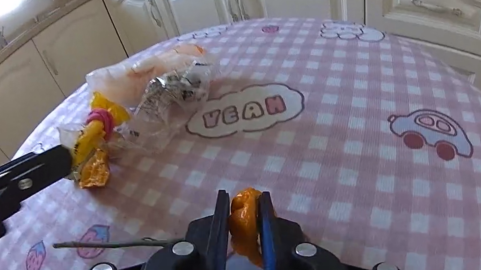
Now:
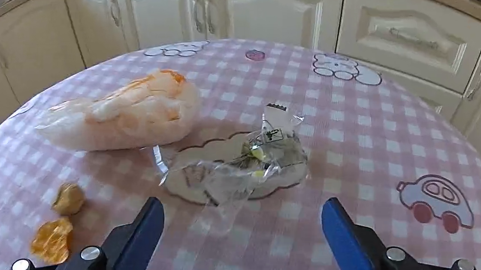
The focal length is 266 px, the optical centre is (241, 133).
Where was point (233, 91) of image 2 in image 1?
[248, 57]
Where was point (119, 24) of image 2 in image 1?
[161, 24]
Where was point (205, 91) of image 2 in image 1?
[225, 60]
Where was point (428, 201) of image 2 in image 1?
[420, 131]
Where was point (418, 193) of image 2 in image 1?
[411, 124]
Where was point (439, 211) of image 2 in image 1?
[432, 140]
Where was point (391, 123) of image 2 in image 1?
[389, 70]
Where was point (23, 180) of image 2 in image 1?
hidden
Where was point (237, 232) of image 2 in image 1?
[239, 155]
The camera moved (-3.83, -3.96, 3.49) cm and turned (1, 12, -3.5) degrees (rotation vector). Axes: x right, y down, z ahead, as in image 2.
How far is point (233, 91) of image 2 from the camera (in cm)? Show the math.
In image 1: (248, 57)
Lens distortion: small
Corrected for the turn = (248, 57) rotated by (-1, -12, 3.5) degrees = (196, 60)
Shift in x = 196 - 233 = -37 px
Pixels from centre = 196 - 241 = -45 px
Depth = (focal length * move right - pixels from centre * move ahead) / shift = (266 * (-3.83) - (-45) * 3.49) / (-37) = (-1018.78 - (-157.05)) / (-37) = -861.73 / (-37) = 23.3 cm
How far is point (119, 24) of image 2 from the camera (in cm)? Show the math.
In image 1: (161, 24)
Lens distortion: too large to triangulate
Depth ~ 92.5 cm
